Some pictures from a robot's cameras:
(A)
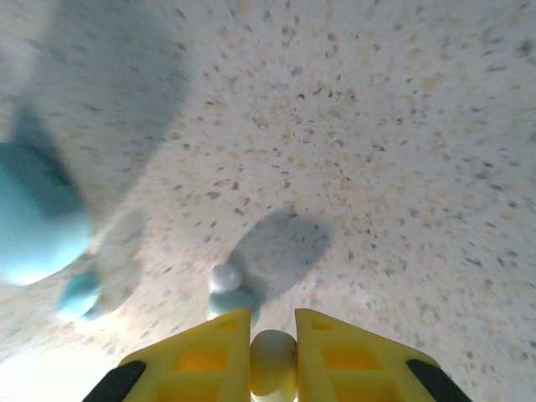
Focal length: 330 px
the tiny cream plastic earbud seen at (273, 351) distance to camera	87 mm
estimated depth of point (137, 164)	132 mm
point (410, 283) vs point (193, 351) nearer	point (193, 351)
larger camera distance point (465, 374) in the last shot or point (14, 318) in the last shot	point (14, 318) in the last shot
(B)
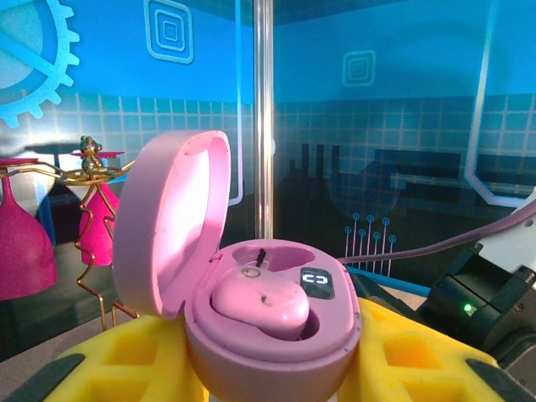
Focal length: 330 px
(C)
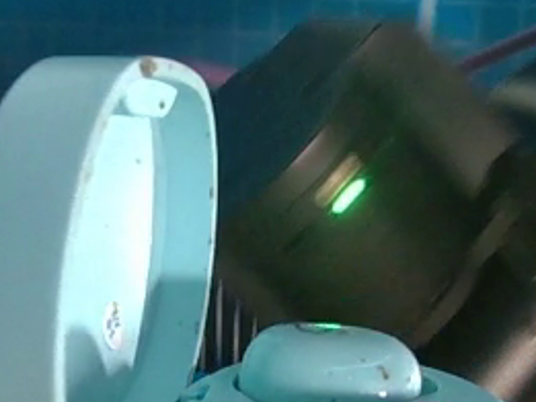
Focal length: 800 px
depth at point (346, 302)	169 mm
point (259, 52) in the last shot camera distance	751 mm
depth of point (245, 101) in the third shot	188 mm
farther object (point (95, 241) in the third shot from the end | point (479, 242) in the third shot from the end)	point (95, 241) in the third shot from the end
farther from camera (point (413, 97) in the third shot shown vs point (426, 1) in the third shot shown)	point (426, 1) in the third shot shown
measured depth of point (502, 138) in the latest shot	188 mm
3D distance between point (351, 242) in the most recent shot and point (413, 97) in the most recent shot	36 mm
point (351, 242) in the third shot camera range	165 mm
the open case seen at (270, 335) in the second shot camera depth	62 mm
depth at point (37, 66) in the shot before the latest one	498 mm
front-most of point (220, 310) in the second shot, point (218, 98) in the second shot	point (220, 310) in the second shot
